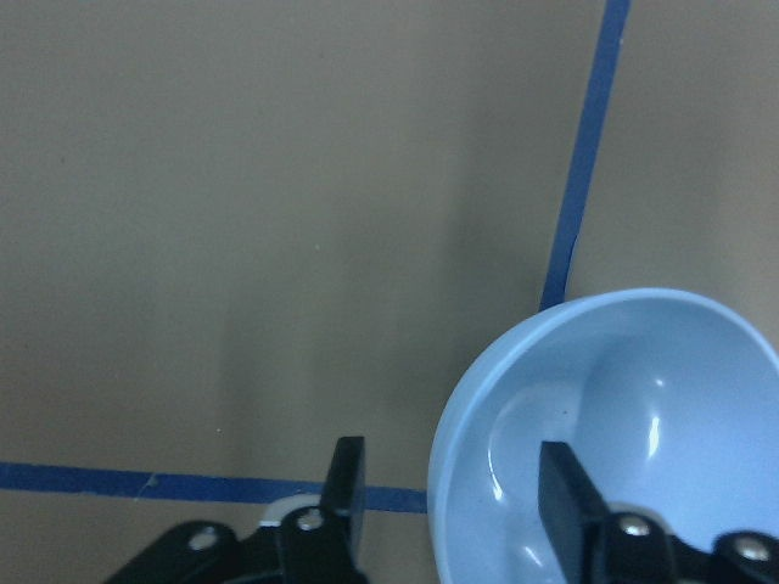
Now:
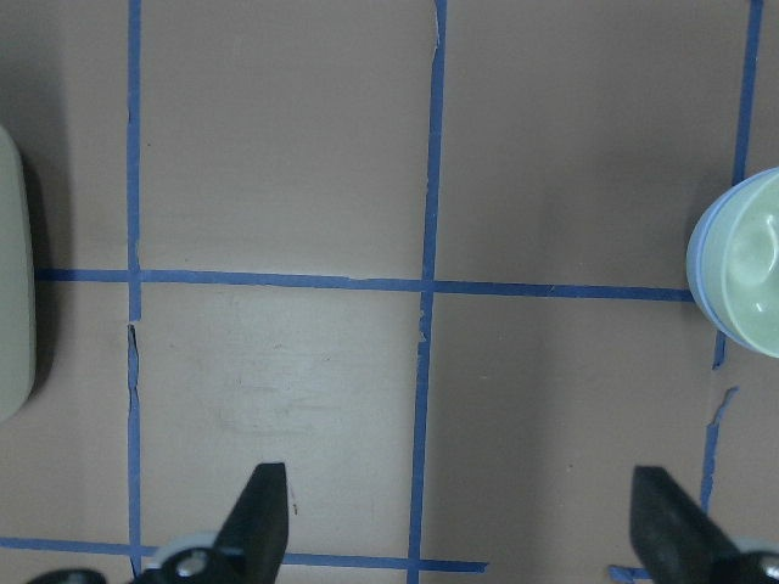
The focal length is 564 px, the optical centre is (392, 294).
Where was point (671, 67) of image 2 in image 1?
[438, 38]
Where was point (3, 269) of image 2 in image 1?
out of view
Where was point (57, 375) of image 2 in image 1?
out of view
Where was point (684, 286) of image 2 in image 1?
[424, 485]
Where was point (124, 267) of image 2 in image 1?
out of view
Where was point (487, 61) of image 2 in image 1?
out of view
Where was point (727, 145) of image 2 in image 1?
[529, 217]
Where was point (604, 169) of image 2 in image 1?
[280, 235]
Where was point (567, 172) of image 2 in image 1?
[197, 230]
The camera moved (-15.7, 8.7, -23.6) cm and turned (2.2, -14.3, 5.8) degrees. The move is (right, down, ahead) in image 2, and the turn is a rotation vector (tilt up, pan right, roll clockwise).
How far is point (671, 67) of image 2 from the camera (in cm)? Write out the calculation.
In image 1: (438, 38)
Lens distortion: small
Without the rotation = (438, 38) rotated by (-2.2, 14.3, -5.8) degrees = (557, 42)
Shift in x = 557 - 671 = -114 px
Pixels from centre = 557 - 392 = 165 px
Depth = (focal length * move right - pixels from centre * move ahead) / shift = (564 * (-15.7) - 165 * (-23.6)) / (-114) = (-8854.8 - (-3894)) / (-114) = -4960.8 / (-114) = 43.5 cm
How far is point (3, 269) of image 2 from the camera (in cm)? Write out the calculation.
In image 1: out of view, so can't triangulate
Estimated depth ~ 43.3 cm
